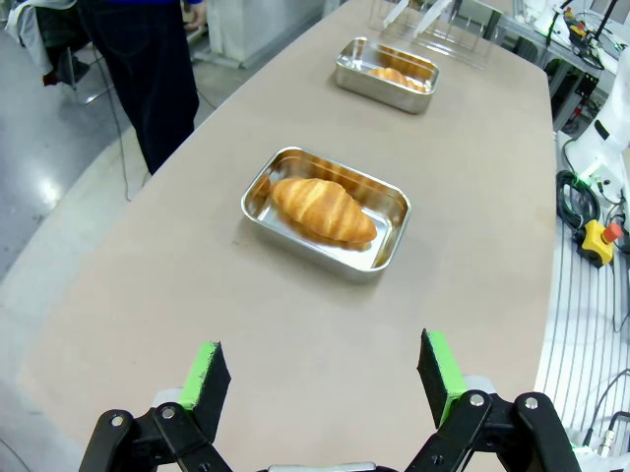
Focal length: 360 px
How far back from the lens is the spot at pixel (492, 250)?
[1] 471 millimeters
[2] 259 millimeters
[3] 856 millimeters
1
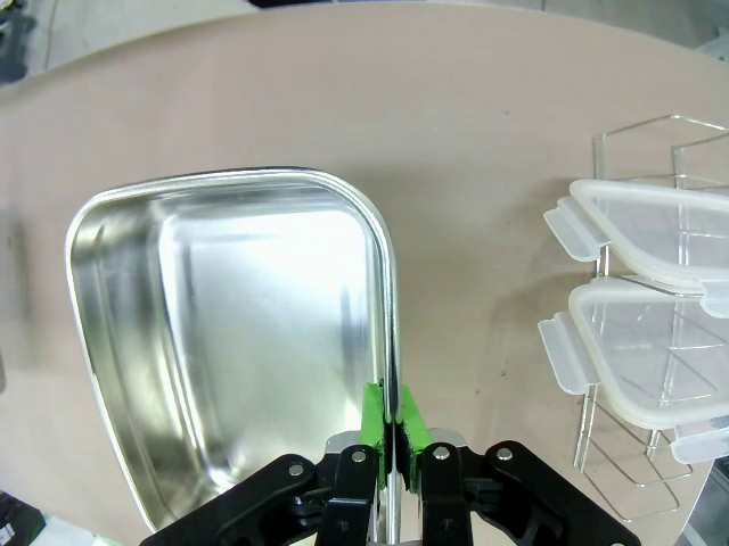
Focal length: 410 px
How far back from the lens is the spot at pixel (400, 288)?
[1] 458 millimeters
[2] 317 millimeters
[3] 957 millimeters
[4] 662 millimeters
2
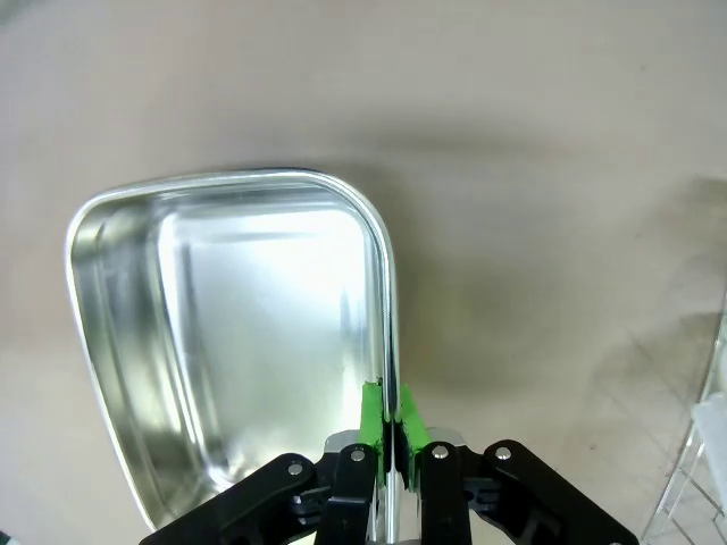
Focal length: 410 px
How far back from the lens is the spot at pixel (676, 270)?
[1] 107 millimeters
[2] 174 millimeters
2
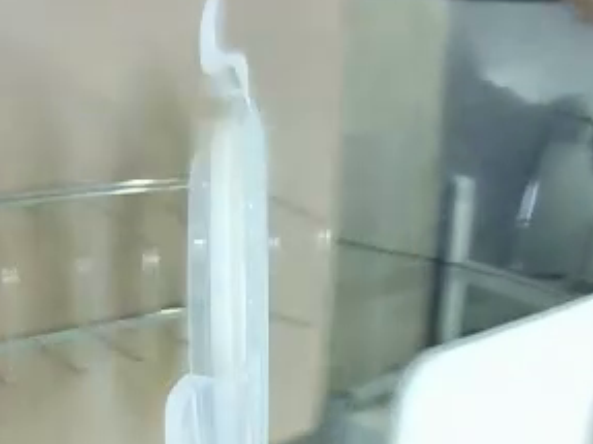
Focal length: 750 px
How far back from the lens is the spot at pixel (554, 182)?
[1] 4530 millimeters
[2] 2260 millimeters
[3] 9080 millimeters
2
